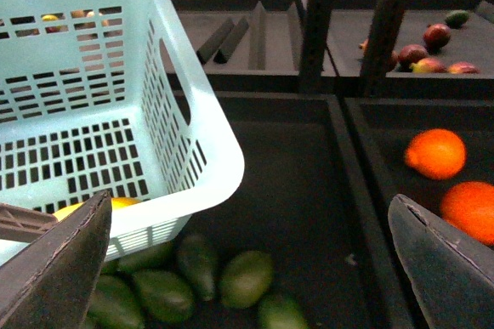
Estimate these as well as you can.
The basket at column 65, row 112 is positioned to the gripper's left.
Moving straight along its axis, the tool tip reaches the level of the basket after 34 cm.
